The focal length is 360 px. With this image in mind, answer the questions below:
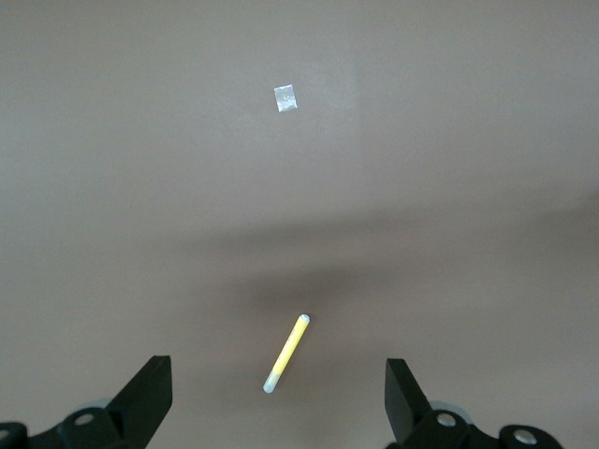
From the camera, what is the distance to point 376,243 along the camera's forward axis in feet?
1.630

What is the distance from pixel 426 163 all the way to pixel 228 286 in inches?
12.44

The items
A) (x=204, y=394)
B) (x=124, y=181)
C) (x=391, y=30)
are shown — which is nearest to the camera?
(x=391, y=30)

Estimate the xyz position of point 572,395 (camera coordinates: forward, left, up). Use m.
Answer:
(0.545, -0.408, -0.252)

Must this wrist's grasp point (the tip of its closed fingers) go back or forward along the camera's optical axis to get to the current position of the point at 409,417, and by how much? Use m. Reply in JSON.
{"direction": "back", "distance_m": 0.049}

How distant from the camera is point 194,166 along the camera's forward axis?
476mm

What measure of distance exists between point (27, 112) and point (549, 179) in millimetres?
688

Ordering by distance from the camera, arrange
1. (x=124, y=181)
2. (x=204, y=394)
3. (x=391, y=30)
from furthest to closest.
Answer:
(x=204, y=394)
(x=124, y=181)
(x=391, y=30)

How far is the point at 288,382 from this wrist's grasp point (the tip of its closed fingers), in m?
0.411

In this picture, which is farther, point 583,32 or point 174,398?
point 174,398

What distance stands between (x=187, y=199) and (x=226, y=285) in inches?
5.13

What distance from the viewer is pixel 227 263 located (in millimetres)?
502

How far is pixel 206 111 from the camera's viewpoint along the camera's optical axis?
0.462m

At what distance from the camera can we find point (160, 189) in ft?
1.580

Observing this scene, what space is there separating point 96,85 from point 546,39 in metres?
0.564

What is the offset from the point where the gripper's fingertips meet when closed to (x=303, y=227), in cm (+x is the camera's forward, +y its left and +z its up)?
(32.8, -1.2, 6.3)

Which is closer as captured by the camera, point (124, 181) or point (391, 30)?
point (391, 30)

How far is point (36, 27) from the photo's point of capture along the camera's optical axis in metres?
0.442

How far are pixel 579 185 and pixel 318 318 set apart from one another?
1.301 ft

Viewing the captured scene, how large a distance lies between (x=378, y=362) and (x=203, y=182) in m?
0.359

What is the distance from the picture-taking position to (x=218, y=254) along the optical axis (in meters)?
0.500

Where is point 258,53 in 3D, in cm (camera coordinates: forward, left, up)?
(44.9, 5.4, 21.7)

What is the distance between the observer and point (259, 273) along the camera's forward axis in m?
0.505

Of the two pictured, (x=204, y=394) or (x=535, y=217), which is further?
(x=204, y=394)

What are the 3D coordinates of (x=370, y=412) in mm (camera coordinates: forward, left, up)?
(550, -103, -280)

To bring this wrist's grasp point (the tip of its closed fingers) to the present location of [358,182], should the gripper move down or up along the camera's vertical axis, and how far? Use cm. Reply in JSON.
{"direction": "up", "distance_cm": 12.3}

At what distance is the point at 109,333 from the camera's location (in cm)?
52.3
